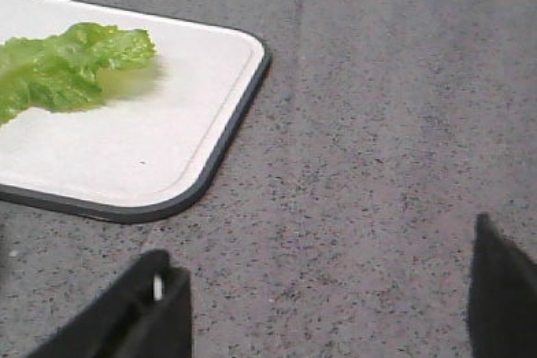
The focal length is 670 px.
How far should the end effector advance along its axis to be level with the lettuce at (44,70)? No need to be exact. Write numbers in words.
Three hundred fifty-one millimetres
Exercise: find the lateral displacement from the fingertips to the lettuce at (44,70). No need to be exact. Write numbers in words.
Left one hundred ninety-three millimetres
